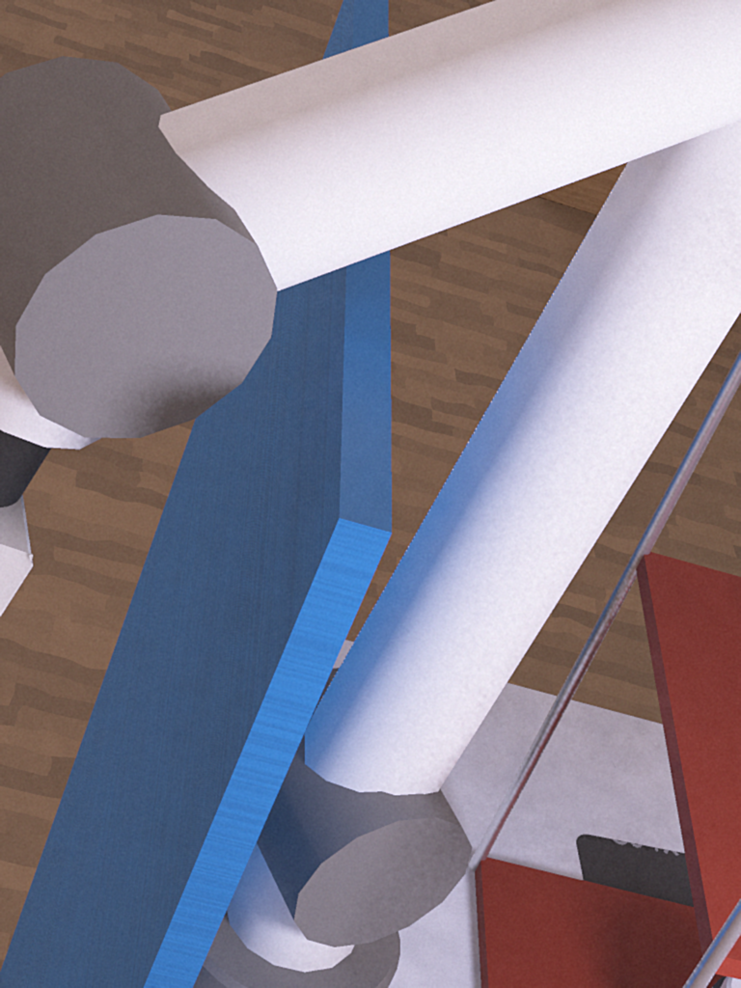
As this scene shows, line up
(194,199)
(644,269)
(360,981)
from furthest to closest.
1. (360,981)
2. (644,269)
3. (194,199)

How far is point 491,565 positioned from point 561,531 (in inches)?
1.50

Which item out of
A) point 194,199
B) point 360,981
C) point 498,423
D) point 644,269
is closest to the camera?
point 194,199

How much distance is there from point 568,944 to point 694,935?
94mm

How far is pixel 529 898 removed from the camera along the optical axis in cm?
127.4

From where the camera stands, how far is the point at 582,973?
123.8 cm

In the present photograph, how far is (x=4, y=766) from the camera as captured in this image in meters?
2.282

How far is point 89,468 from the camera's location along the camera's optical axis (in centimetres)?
276.5

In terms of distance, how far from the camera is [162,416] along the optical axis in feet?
2.571

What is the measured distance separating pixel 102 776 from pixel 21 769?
1028 millimetres

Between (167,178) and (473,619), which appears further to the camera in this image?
(473,619)

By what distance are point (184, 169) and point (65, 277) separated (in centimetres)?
6.7

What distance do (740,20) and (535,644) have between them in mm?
2016

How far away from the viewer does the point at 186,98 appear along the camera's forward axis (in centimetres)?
373.8

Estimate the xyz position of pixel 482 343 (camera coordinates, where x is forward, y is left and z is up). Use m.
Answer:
(3.394, -0.186, 0.250)

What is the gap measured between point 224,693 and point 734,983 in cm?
39.7

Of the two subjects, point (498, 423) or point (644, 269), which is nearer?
point (644, 269)

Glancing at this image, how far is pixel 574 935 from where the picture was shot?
49.66 inches

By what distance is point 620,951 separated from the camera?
1.264 meters

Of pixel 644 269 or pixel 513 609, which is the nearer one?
pixel 644 269

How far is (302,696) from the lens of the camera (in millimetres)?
785

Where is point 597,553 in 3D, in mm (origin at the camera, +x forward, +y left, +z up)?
(3015, -334, -87)

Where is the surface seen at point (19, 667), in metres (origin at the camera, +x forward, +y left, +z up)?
(2.416, 0.414, -0.204)
